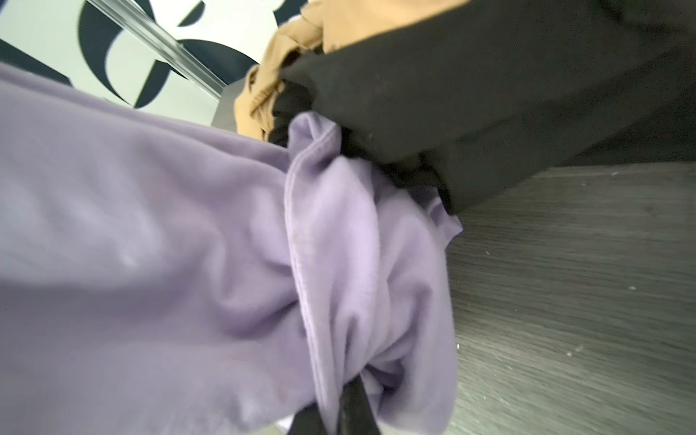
is the spot at (228, 74) behind the black garment near (489, 94) depth-wise
(yes/no)
Yes.
Between the spot at (206, 49) and the spot at (499, 44), which is at greater depth?
The spot at (206, 49), by depth.
Relative to the camera, is the spot at (612, 194) nearer than the spot at (197, 45)? (yes/no)
Yes.
Ranking the spot at (484, 383) and the spot at (165, 100) by distance from the camera, which comes out farther?
the spot at (165, 100)
Measure how far the black garment near (489, 94) and the spot at (499, 44) are from each other. (in inches)
~0.7 inches
Measure the spot at (197, 45) to the spot at (228, 74), straight line. (in inches)
About 2.8 inches.
need distance the spot at (206, 49) to the spot at (484, 383)
(in inches)
roughly 25.6 inches
